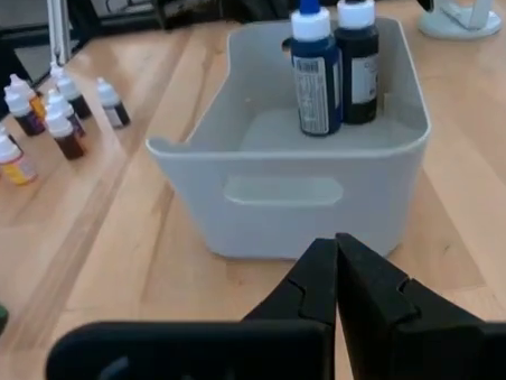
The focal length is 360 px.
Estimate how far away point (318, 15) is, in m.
0.25
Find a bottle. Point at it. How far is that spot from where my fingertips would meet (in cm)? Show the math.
Where the fingertips would meet: pixel (334, 246), depth ≈ 10.9 cm
Bottle: pixel (314, 47), depth ≈ 25.5 cm
Forward = object depth − fingertip depth = 25.5 − 10.9 = 14.6 cm
Right of the fingertips ≈ 0.0 cm
Down from the fingertips ≈ -11.5 cm
Distance = √(forward² + right² + down²) = √(14.6² + 0.0² + (-11.5)²) = 18.6 cm
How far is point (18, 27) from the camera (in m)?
0.64
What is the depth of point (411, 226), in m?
0.23
